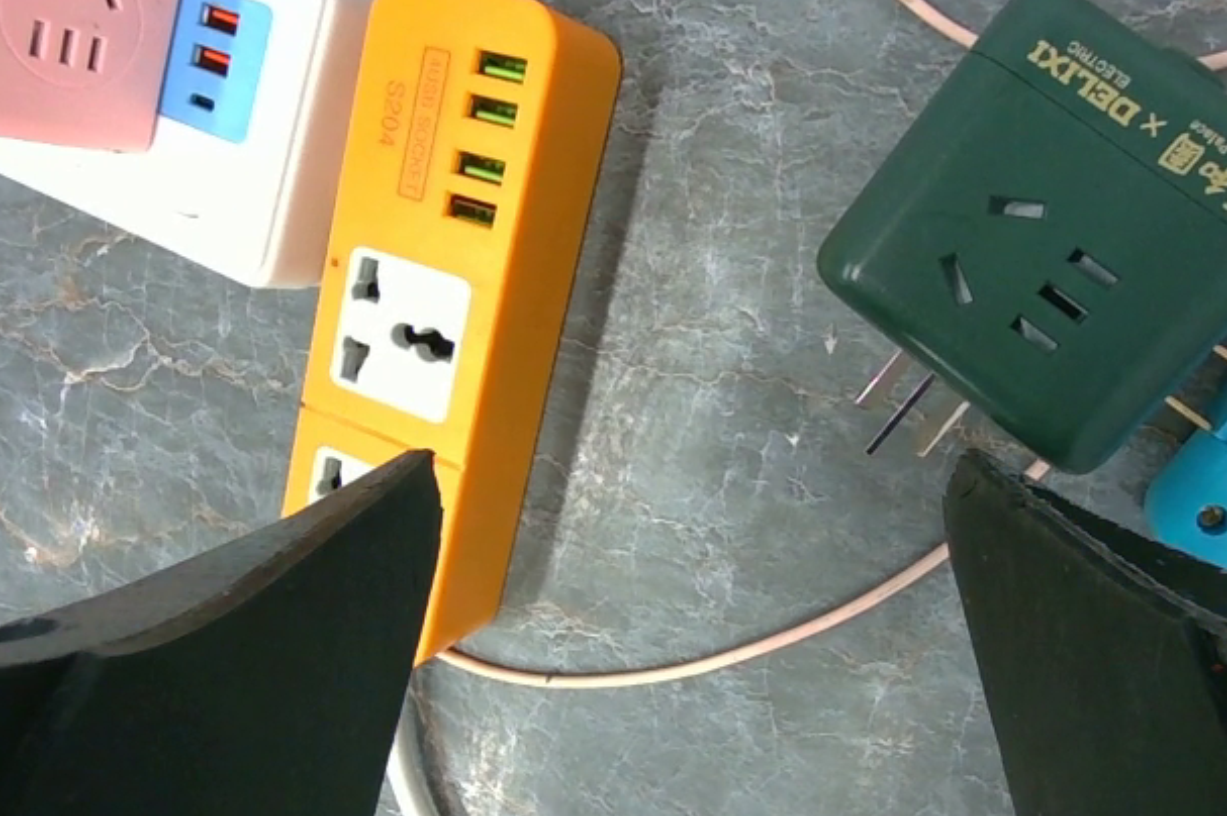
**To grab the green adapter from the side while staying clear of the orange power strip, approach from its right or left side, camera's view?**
right

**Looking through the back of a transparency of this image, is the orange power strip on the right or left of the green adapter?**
right

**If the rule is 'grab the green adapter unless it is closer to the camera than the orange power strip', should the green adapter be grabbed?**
no

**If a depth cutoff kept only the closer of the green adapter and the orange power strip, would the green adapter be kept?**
yes

